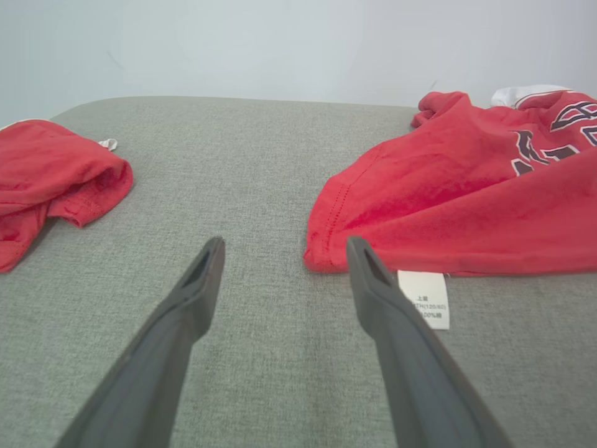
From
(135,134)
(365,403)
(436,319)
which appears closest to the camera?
(365,403)

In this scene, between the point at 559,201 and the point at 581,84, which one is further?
the point at 581,84

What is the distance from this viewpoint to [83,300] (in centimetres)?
16.5

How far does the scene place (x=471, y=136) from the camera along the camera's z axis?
0.807 ft

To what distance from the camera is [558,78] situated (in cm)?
57.1

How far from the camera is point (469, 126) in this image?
24.8cm

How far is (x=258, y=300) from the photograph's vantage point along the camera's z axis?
0.171 meters

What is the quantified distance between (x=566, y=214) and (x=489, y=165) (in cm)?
6.2

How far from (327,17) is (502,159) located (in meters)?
0.418

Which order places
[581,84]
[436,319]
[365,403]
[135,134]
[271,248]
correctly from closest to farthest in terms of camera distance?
[365,403]
[436,319]
[271,248]
[135,134]
[581,84]

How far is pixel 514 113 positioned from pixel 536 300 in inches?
11.11

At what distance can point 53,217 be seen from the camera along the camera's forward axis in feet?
0.680

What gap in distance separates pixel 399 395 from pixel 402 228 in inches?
5.71

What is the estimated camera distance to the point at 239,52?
0.538 meters

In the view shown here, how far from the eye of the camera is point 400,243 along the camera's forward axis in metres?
0.197

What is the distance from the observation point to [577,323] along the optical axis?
0.172 metres

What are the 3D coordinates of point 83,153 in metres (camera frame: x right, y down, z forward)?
(-0.153, -0.051, 0.205)

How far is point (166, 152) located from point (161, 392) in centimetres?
25.9

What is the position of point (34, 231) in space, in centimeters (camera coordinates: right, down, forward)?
(-17.5, 0.4, 18.5)

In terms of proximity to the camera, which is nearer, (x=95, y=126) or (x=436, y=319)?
(x=436, y=319)

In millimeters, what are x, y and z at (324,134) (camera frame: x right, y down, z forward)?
(27, -93, 317)

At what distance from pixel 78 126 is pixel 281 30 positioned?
36.5 cm

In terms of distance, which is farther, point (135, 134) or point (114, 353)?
point (135, 134)
